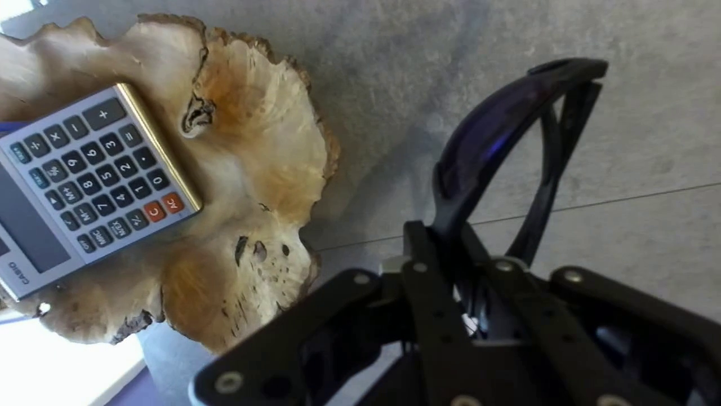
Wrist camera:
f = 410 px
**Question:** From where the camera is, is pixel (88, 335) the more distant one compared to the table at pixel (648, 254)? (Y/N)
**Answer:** Y

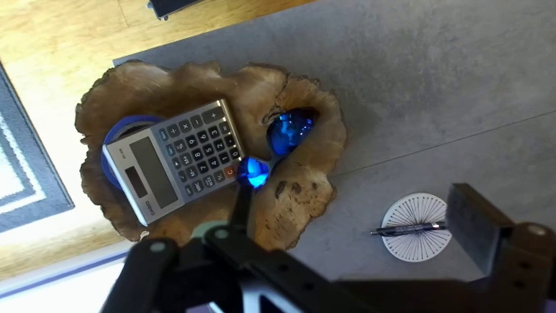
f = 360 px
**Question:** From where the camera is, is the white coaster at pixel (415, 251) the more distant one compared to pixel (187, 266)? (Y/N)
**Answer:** Y

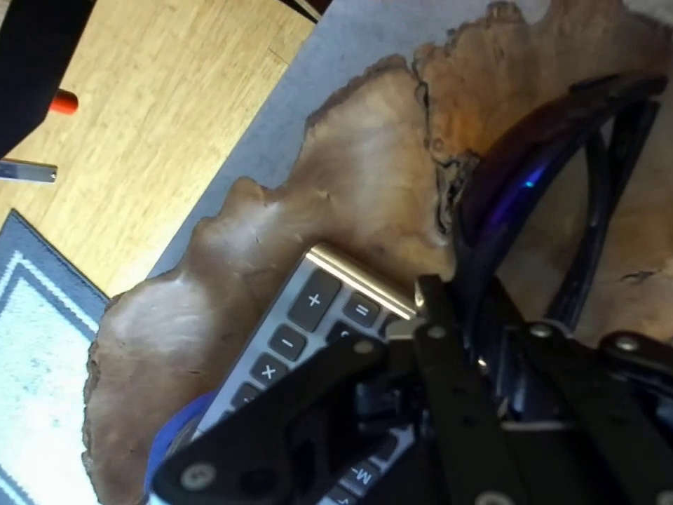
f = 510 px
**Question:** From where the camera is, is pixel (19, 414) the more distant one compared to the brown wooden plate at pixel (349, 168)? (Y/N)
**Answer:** Y

